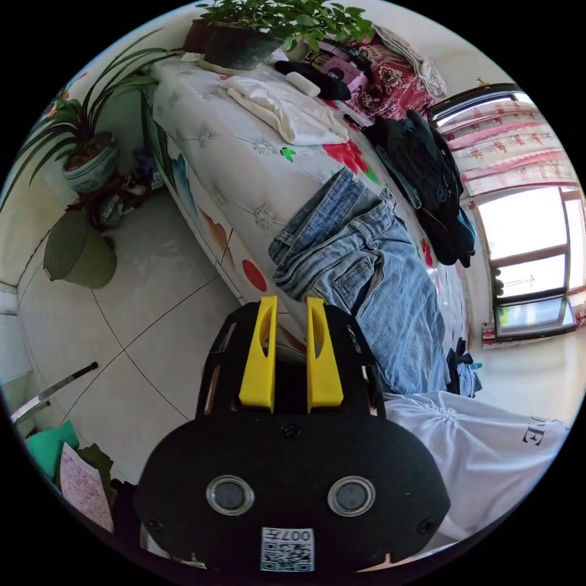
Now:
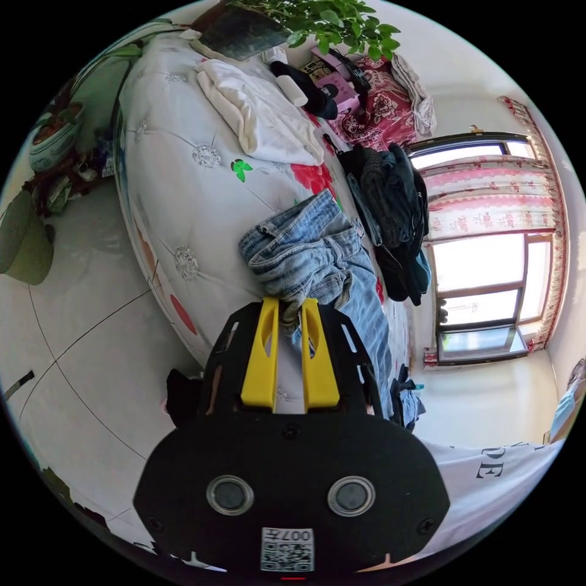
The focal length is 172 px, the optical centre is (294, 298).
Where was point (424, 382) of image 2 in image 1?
[482, 361]
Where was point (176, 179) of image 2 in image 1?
[247, 165]
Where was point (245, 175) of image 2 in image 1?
[292, 157]
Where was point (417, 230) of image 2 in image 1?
[452, 188]
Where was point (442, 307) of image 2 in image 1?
[497, 277]
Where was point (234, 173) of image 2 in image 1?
[284, 157]
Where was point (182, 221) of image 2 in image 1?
[258, 190]
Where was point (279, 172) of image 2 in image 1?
[315, 153]
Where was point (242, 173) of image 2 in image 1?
[289, 156]
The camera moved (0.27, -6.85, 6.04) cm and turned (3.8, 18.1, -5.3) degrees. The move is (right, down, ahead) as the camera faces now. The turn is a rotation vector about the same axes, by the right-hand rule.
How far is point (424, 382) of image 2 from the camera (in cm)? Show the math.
In image 1: (482, 361)
Lens distortion: too large to triangulate
Estimated depth ≈ 175.2 cm
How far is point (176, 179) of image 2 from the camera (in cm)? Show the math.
In image 1: (247, 165)
Lens distortion: too large to triangulate
Estimated depth ≈ 11.4 cm
